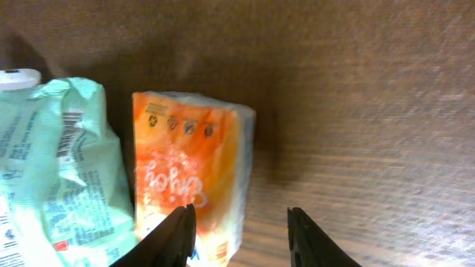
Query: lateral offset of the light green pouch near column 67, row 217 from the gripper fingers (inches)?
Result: Left: 3 inches.
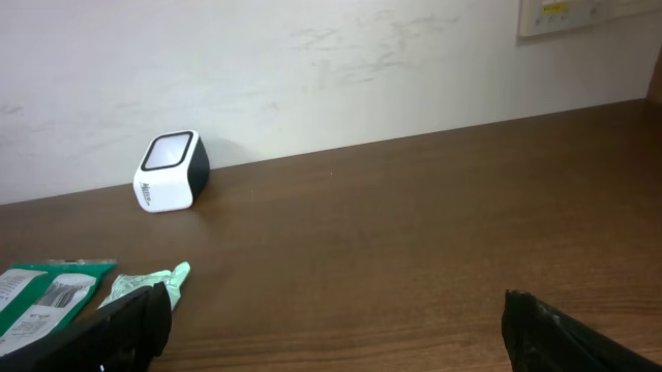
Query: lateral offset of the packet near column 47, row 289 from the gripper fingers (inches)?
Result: Left: 12 inches.
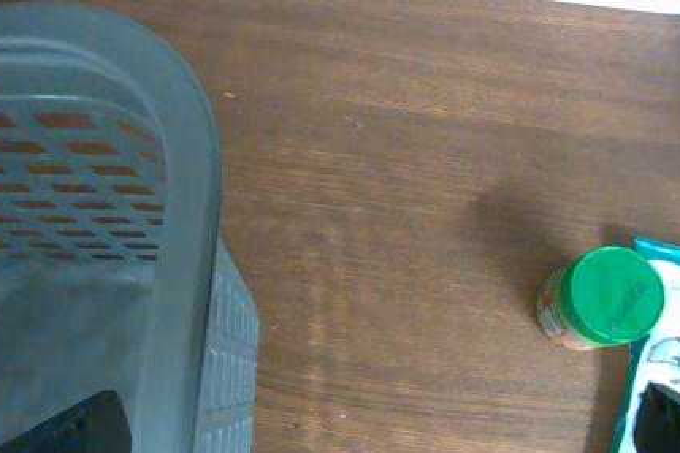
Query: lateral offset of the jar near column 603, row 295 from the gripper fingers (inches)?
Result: Right: 6 inches.
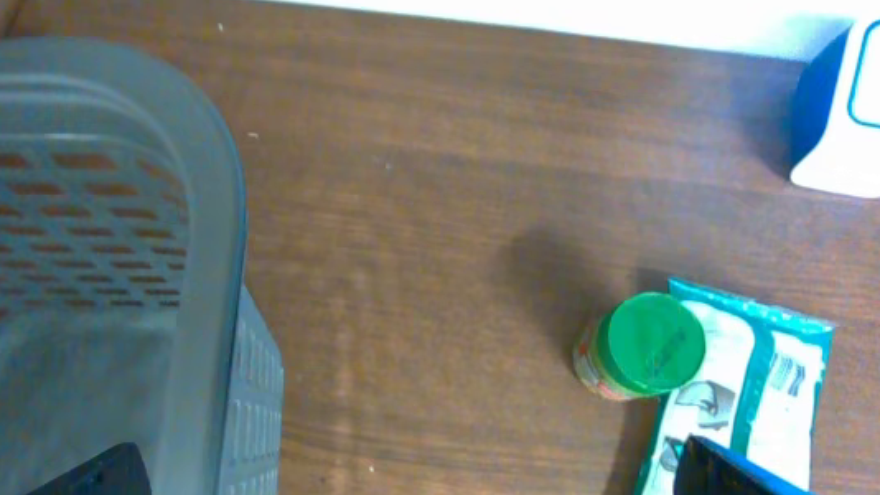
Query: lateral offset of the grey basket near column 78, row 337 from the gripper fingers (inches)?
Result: Left: 10 inches.
